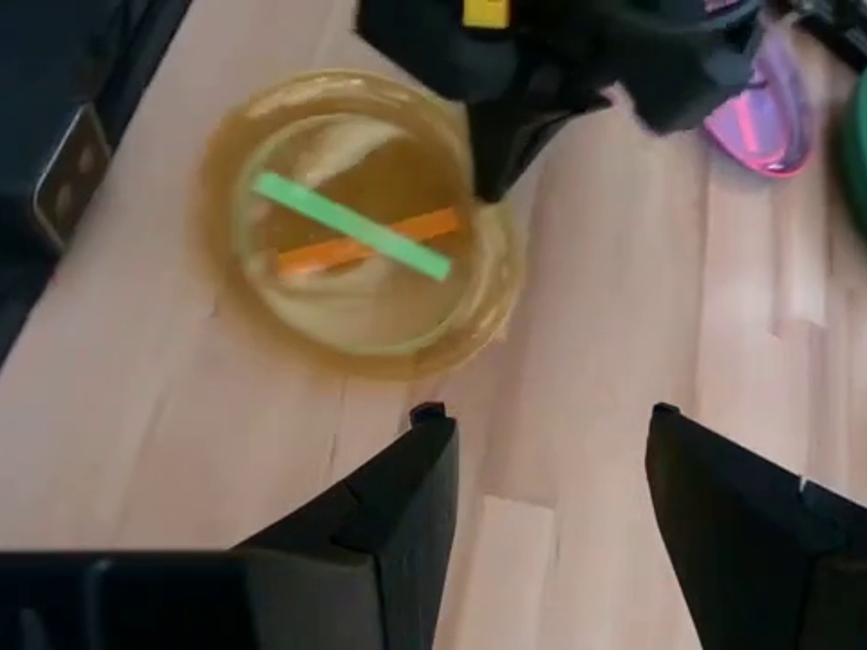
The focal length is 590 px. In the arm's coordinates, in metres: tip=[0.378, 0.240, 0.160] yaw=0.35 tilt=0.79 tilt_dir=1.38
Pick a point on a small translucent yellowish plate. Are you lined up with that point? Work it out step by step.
Small translucent yellowish plate: pixel (351, 311)
Going straight down, the gripper lands at: (344, 473)
Offset right in the image ≈ -0.003 m
Offset up in the image ≈ 0.074 m
Image right, in the arm's axes = (cos(yaw), sin(yaw)) = (cos(0.35), sin(0.35)) = (0.939, 0.343)
Image up, in the arm's axes = (-sin(yaw), cos(yaw)) = (-0.343, 0.939)
Move = offset right × image right + offset up × image up = -0.003 × (0.939, 0.343) + 0.074 × (-0.343, 0.939) = (-0.028, 0.068) m
Goal = tip + move = (0.378, 0.240) + (-0.028, 0.068) = (0.350, 0.308) m
Distance to move = √((-0.028)² + 0.068²) = 0.074 m
Lined up (within 0.02 m)? 0.074 ≥ 0.02, so no
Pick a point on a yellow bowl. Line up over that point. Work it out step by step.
Yellow bowl: pixel (479, 204)
Going straight down, the gripper lands at: (344, 473)
Offset right in the image ≈ 0.062 m
Offset up in the image ≈ 0.148 m
Image right, in the arm's axes = (cos(yaw), sin(yaw)) = (cos(0.35), sin(0.35)) = (0.939, 0.343)
Image up, in the arm's axes = (-sin(yaw), cos(yaw)) = (-0.343, 0.939)
Move = offset right × image right + offset up × image up = 0.062 × (0.939, 0.343) + 0.148 × (-0.343, 0.939) = (0.007, 0.160) m
Goal = tip + move = (0.378, 0.240) + (0.007, 0.160) = (0.385, 0.400) m
Distance to move = √(0.007² + 0.160²) = 0.160 m
Lined up to begin with (within 0.02 m)? 0.160 ≥ 0.02, so no
